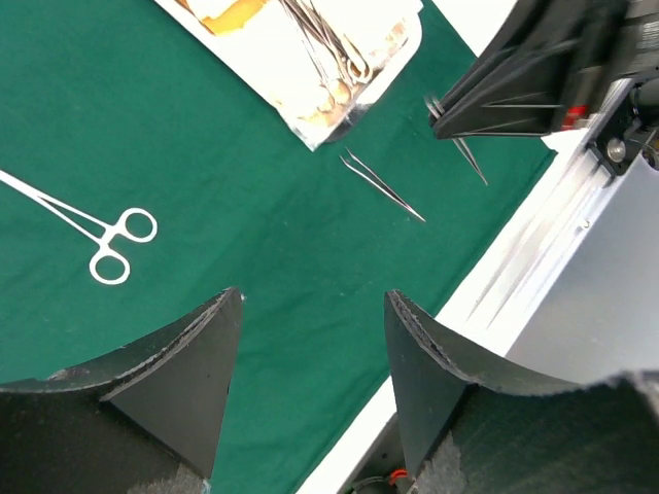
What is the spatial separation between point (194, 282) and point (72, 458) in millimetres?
332

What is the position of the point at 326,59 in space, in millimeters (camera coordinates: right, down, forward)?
(-1, -189, 396)

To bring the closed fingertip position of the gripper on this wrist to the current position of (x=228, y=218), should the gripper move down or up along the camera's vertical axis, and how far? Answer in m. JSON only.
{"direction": "up", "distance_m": 0.048}

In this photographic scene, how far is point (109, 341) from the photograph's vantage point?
14.05 inches

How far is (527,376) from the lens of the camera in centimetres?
7.3

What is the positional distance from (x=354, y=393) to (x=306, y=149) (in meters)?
0.258

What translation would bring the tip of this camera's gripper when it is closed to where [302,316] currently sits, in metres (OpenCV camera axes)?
(-0.020, 0.048, 0.259)

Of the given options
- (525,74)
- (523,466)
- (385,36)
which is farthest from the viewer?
(385,36)

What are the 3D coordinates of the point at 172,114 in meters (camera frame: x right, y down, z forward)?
(-0.141, -0.124, 0.366)

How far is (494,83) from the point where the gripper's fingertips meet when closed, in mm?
205

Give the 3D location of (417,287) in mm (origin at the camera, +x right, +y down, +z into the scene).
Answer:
(99, 40, 445)

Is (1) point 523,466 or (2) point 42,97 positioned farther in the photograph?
(2) point 42,97

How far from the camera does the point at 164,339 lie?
9.5cm

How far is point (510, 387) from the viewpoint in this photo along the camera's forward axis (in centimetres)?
6.2

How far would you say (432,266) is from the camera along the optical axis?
17.72 inches

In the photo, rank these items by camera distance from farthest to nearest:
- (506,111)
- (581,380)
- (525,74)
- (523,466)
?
1. (581,380)
2. (506,111)
3. (525,74)
4. (523,466)

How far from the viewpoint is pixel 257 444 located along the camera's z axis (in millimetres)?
400

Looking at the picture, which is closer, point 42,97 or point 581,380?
point 42,97

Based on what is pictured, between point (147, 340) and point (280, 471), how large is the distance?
0.372 m

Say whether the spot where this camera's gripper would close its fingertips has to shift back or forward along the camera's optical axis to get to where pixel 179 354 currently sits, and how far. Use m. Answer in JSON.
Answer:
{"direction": "back", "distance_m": 0.061}

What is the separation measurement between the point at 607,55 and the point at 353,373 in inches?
13.36

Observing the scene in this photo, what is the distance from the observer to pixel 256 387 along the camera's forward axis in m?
0.398

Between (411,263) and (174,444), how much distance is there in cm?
37.8

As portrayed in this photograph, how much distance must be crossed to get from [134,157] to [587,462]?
0.390 m

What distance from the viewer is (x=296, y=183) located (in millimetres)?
400

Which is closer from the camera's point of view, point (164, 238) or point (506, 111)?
point (506, 111)

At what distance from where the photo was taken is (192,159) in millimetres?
372
